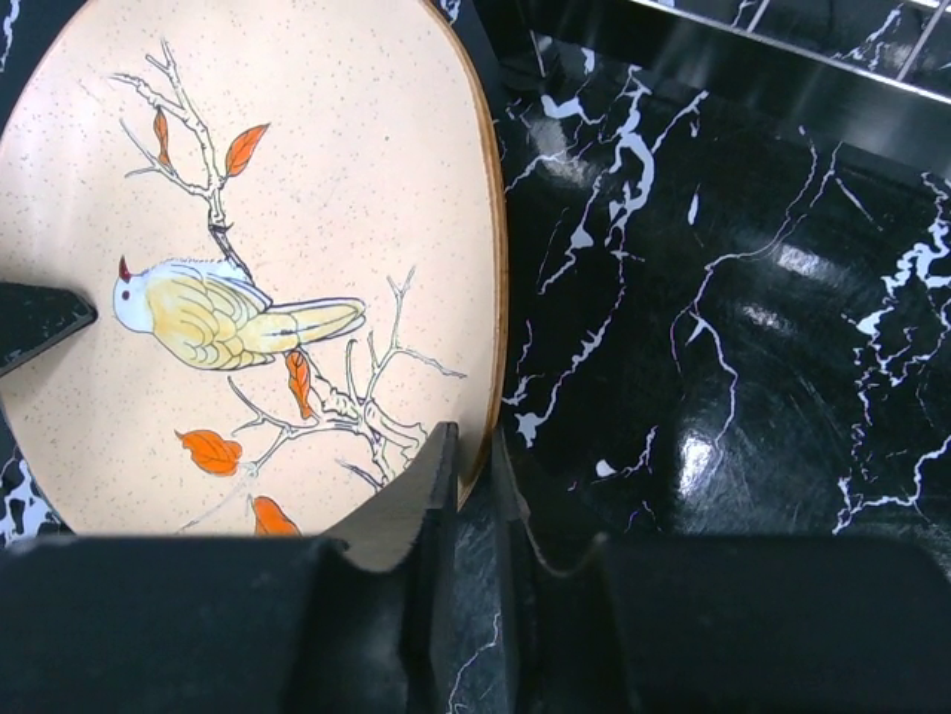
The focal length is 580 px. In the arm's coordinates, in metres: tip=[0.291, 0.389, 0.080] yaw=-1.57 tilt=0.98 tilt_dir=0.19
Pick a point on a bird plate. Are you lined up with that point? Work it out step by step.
Bird plate: pixel (262, 182)
Going straight down, the gripper lands at: (474, 439)
Gap right in the picture: about -0.071 m
Gap up in the picture: about 0.079 m
Picture right, in the arm's axes = (cos(yaw), sin(yaw)) = (cos(-1.57), sin(-1.57)) = (0.001, -1.000)
Picture up, in the arm's axes = (-sin(yaw), cos(yaw)) = (1.000, 0.001)
Move = gap right * picture right + gap up * picture up = -0.071 * (0.001, -1.000) + 0.079 * (1.000, 0.001) = (0.079, 0.071) m
New position = tip + move = (0.291, 0.389) + (0.079, 0.071) = (0.370, 0.460) m
Length of the move = sqrt(0.079^2 + 0.071^2) = 0.106 m
Lined up (within 0.02 m)? 0.106 >= 0.02, so no
